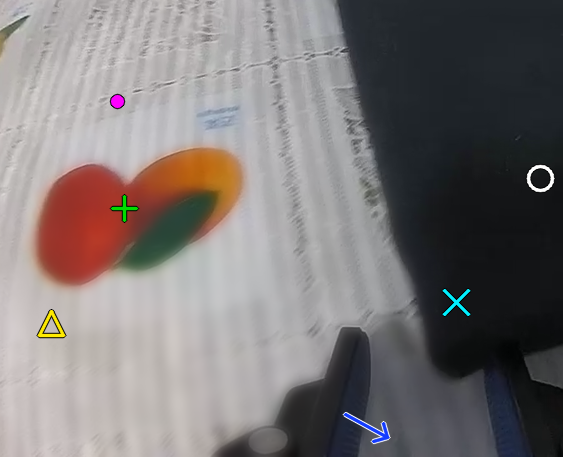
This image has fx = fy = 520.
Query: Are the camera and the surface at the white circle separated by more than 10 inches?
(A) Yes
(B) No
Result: (B) No
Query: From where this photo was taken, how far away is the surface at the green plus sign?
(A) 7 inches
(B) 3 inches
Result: (A) 7 inches
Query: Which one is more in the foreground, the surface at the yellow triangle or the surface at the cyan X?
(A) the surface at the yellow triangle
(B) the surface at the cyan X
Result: (B) the surface at the cyan X
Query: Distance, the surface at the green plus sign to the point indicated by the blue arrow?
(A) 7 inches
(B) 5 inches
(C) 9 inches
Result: (B) 5 inches
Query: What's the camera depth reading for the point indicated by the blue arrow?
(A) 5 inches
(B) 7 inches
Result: (A) 5 inches
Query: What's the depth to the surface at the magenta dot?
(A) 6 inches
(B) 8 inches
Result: (B) 8 inches
